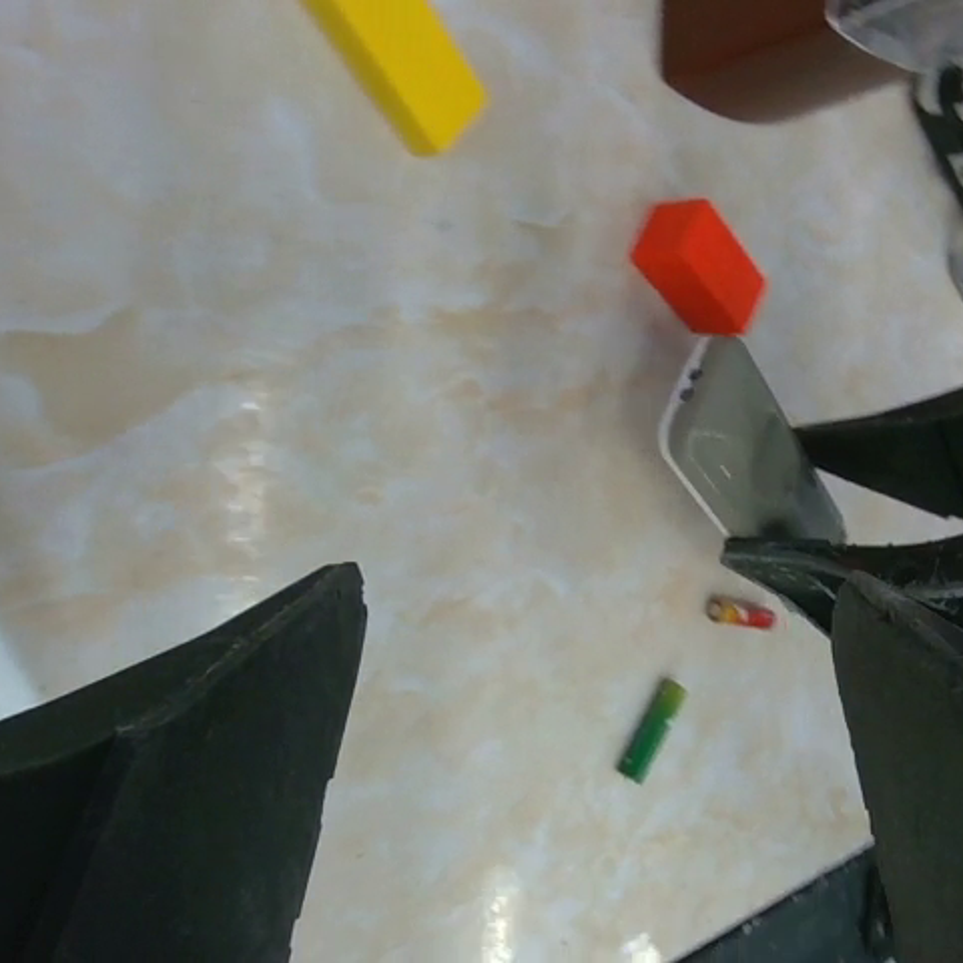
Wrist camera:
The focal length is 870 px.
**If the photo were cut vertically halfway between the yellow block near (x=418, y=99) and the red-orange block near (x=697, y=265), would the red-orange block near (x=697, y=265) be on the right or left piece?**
right

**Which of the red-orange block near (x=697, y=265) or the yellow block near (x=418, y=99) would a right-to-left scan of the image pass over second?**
the yellow block

